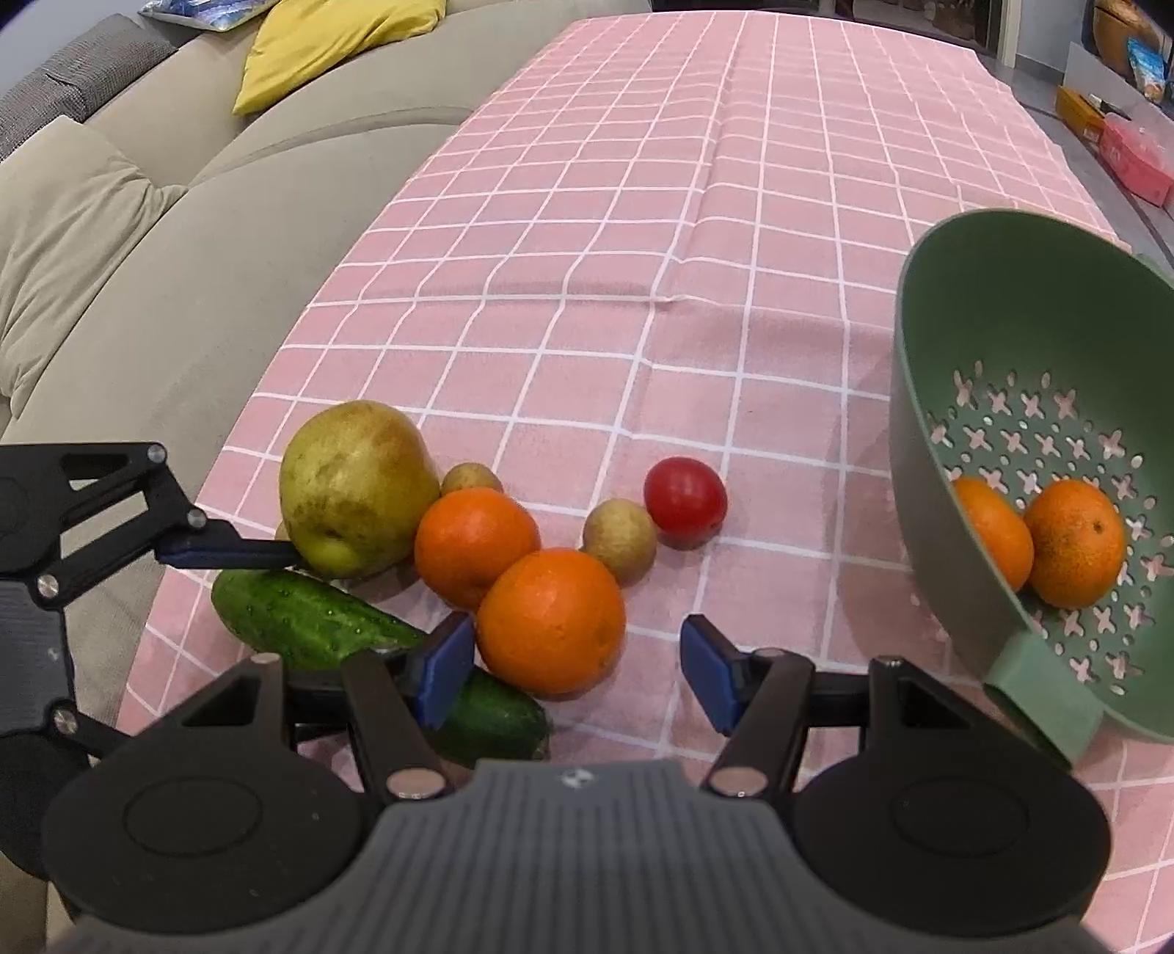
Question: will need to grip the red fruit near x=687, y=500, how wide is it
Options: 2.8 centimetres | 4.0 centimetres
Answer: 2.8 centimetres

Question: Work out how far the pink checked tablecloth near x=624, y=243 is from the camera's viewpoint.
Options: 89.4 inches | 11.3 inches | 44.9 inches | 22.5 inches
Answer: 11.3 inches

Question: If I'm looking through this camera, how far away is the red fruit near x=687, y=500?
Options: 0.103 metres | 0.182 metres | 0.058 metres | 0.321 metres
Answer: 0.182 metres

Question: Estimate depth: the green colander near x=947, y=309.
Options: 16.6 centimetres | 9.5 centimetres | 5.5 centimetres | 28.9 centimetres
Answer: 16.6 centimetres

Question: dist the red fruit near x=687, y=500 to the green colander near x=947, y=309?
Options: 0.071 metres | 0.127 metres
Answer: 0.127 metres

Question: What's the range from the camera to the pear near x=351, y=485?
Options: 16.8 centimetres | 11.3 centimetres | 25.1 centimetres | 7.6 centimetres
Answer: 16.8 centimetres

